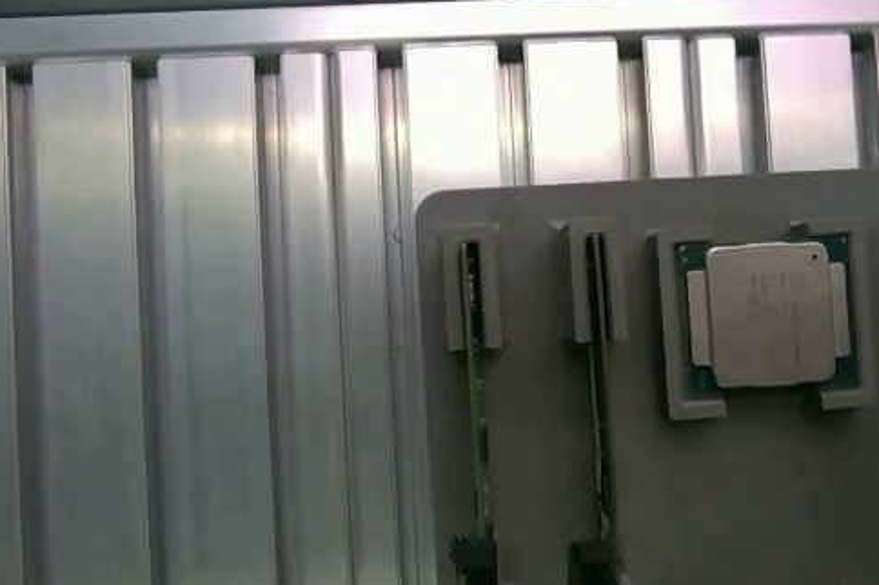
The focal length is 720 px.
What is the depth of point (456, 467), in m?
0.226
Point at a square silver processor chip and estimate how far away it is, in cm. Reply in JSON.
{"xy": [772, 297], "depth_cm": 21.4}
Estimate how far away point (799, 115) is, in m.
0.239
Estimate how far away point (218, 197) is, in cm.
23.1
